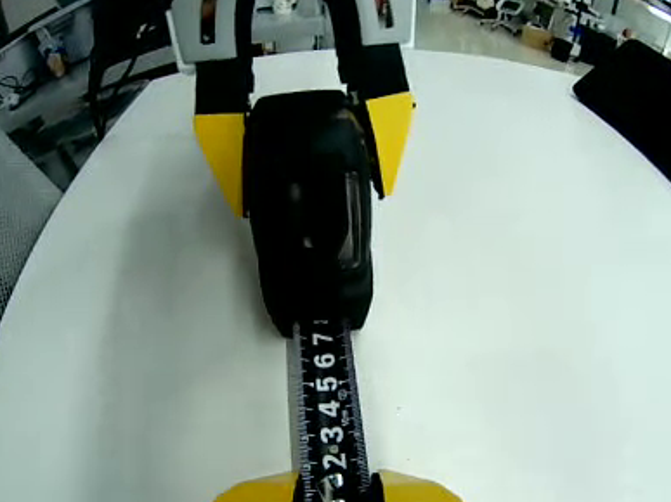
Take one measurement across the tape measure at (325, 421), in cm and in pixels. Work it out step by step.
Physical size: about 2.3 cm
Opposite edges: (296, 425), (361, 418)
Apparent size = sqrt((361 - 296)^2 + (425 - 418)^2) = 65 px
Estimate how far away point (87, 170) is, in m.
0.270
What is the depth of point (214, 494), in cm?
12.1
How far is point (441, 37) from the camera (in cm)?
298.9
